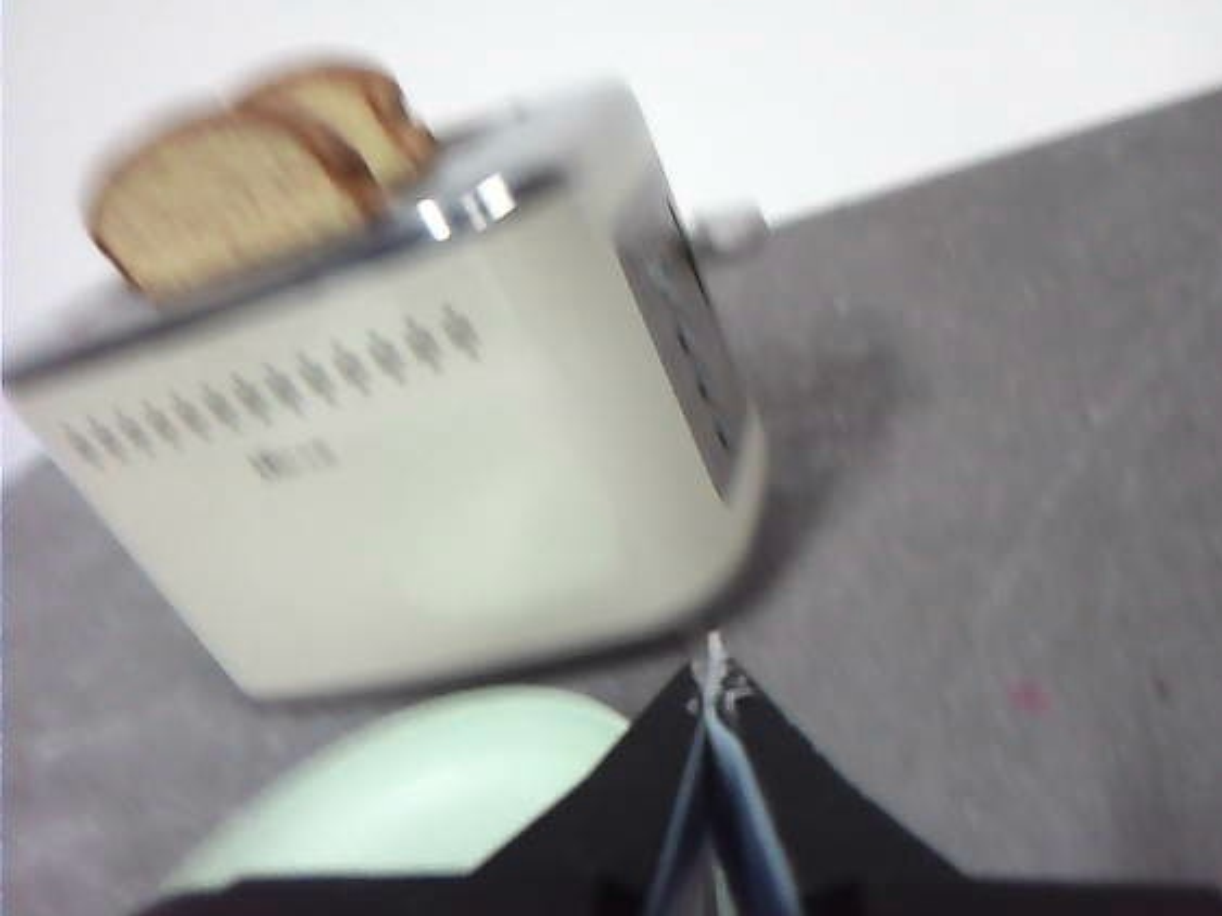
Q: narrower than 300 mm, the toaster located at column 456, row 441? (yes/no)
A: yes
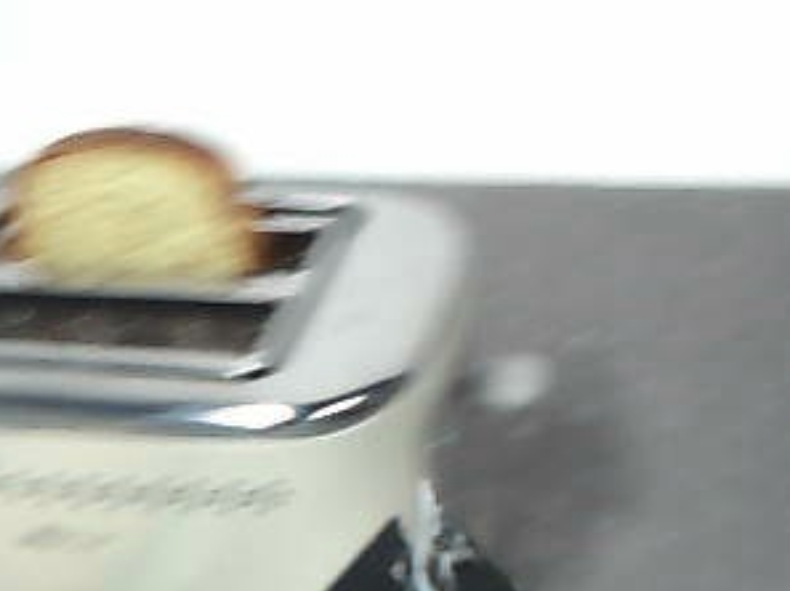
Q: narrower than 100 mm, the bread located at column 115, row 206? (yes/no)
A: yes
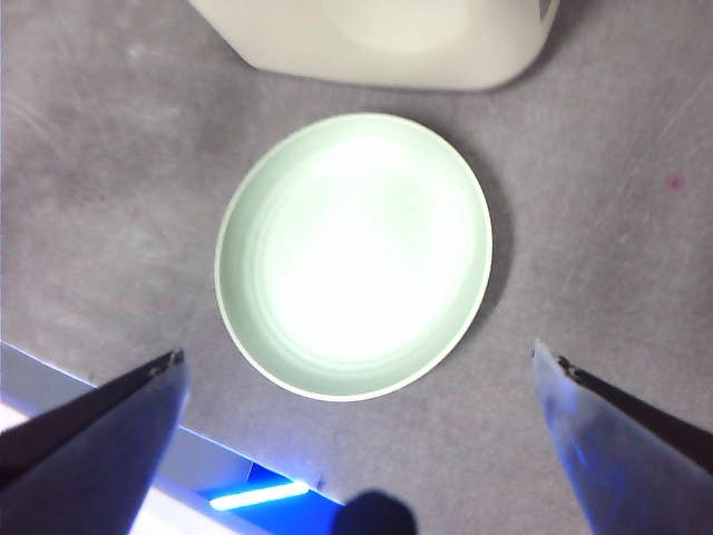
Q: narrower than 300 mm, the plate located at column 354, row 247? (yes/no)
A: yes
